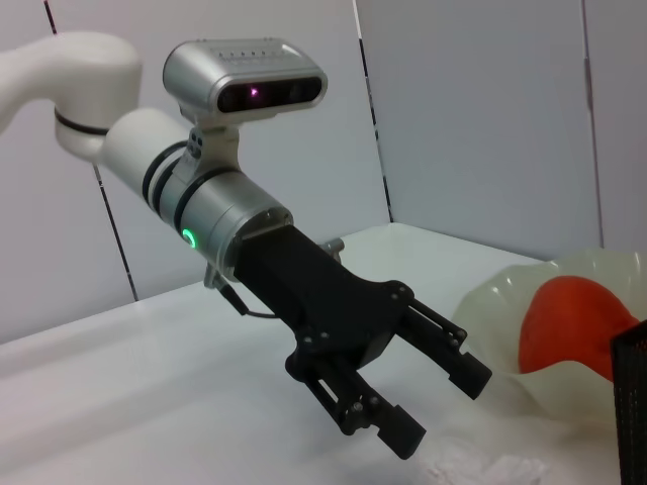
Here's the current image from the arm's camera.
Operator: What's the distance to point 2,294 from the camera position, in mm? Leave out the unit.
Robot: 799
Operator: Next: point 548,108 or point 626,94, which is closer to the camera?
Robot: point 626,94
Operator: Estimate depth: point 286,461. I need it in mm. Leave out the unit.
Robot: 418
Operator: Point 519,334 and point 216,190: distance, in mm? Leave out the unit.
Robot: 256
